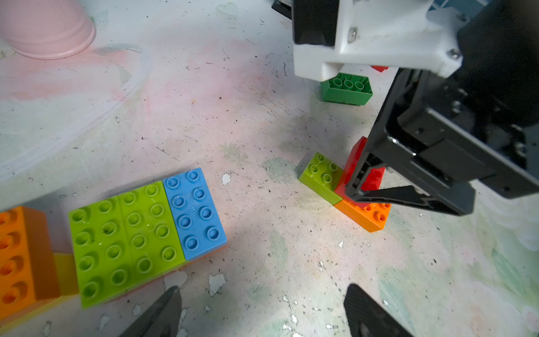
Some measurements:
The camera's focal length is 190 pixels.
**Question:** Is the green brick located at (321, 176) or the lime brick located at (156, 250) nearer my end effector? Use a full sentence.
**Answer:** Checking the green brick located at (321, 176) against the lime brick located at (156, 250), the one nearer my gripper is the lime brick.

**Question:** Please say if the blue brick located at (199, 227) is on the left or right of the tool. Use a full sentence.
**Answer:** The blue brick located at (199, 227) is positioned to the gripper's left.

**Question:** Tell me the sideways distance I'd have to cover to line up with the orange brick located at (371, 215). (Unit: inches) No need to be exact. Use a full sentence.
**Answer:** The lateral move that lines the hand up with the orange brick located at (371, 215) is 4 inches right.

